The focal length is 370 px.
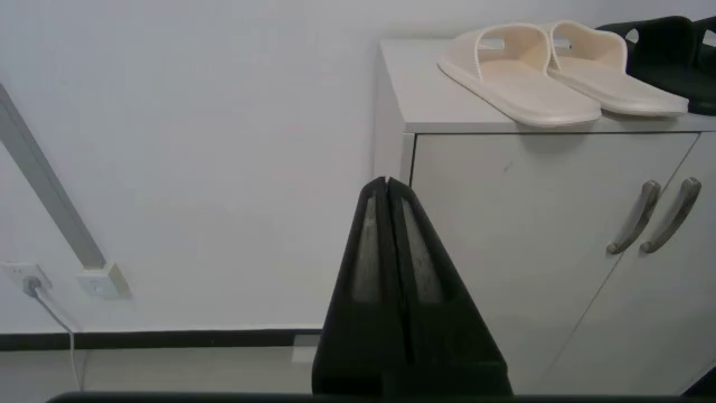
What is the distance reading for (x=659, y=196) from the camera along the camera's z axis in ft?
0.981

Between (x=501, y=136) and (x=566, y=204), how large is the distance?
9.6cm

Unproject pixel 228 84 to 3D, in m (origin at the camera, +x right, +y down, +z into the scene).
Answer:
(-0.160, -0.155, 0.463)

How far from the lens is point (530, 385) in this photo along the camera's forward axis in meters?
0.496

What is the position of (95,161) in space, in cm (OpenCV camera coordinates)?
(-36.9, -6.3, 51.6)

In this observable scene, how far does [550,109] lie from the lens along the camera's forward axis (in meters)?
0.230

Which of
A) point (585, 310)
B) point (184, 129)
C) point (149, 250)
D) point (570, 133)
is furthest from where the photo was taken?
point (149, 250)

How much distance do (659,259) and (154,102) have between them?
598 millimetres

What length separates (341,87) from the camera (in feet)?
1.542

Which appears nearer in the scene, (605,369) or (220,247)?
(605,369)

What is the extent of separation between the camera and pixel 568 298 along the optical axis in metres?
0.376

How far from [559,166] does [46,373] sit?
3.200 ft

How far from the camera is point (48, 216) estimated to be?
0.565 metres

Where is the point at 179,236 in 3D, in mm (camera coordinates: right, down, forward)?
(-290, 51, 601)

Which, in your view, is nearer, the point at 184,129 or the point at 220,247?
the point at 184,129

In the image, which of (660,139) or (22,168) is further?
(22,168)

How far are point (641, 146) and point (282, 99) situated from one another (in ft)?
1.260

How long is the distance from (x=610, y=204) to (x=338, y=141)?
12.99 inches

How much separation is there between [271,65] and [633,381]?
2.107 ft

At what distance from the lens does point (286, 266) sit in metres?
0.655

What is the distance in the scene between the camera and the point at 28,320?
0.712m

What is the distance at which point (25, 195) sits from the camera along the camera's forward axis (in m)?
0.541

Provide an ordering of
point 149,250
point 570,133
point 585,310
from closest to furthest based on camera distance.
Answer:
1. point 570,133
2. point 585,310
3. point 149,250
